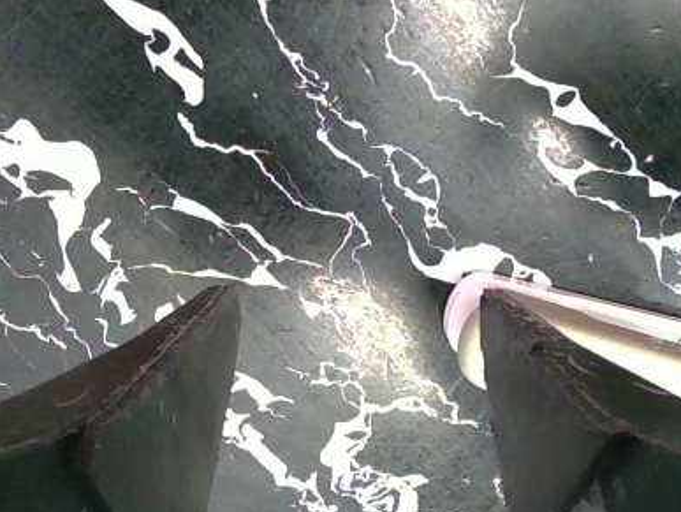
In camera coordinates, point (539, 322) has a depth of 0.12 meters.
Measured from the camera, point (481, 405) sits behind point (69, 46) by 0.05 meters.
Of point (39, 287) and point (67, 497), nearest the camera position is point (67, 497).
